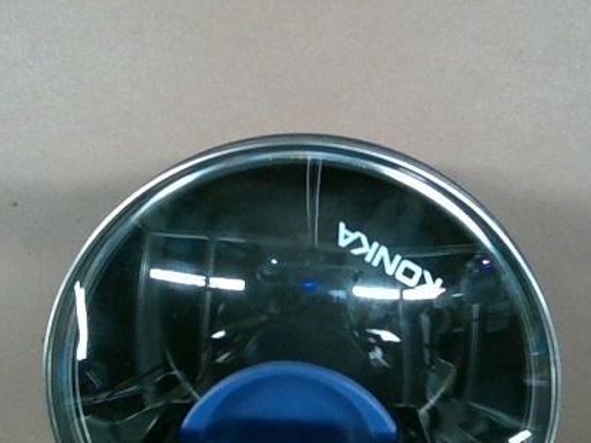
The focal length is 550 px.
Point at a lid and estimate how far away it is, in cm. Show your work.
Pixel: (323, 251)
Edges: (60, 291), (553, 331)
Size in pixels = √((553 - 60)² + (331 - 291)²) = 495 px
True size ≈ 16.0 cm
Distance = focal length × true size / size in pixels = 550 × 16.0 / 495 = 17.8 cm
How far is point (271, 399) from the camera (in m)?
0.146
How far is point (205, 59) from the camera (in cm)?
24.5
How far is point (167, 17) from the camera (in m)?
0.242
